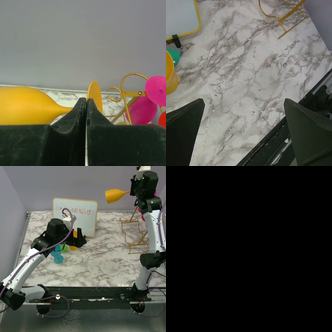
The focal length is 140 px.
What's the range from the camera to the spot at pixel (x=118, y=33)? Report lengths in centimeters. 36.5 cm
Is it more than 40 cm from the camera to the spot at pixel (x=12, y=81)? Yes
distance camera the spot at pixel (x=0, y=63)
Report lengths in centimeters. 51.0 cm
